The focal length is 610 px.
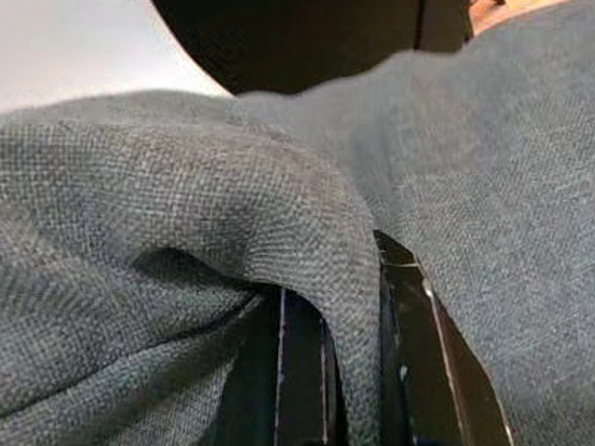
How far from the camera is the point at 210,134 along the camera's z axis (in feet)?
0.301

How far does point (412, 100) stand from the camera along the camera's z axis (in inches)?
5.09

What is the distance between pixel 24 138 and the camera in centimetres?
7.9

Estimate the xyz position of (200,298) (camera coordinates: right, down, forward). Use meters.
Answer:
(-0.014, 0.011, 0.088)

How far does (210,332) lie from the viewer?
0.091 metres

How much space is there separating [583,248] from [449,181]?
1.02 inches

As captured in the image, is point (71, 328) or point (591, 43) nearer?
point (71, 328)

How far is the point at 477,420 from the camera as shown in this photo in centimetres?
6.9

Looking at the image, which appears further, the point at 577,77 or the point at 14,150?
the point at 577,77

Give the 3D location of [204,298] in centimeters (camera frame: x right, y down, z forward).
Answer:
(-1.3, 1.1, 8.8)

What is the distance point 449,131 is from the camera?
0.121m

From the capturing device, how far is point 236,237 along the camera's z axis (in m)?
0.083

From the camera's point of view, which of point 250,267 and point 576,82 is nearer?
point 250,267

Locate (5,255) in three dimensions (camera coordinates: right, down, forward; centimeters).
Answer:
(-3.6, 0.4, 7.5)

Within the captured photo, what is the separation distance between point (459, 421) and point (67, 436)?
5.0cm

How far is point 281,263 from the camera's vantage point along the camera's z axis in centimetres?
8.2

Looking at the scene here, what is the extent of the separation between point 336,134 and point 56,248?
0.069m

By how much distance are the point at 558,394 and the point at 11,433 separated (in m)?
0.075

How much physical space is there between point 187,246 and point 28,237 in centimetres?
2.0

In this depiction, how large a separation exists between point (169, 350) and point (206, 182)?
0.026 meters

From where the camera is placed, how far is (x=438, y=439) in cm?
6.6
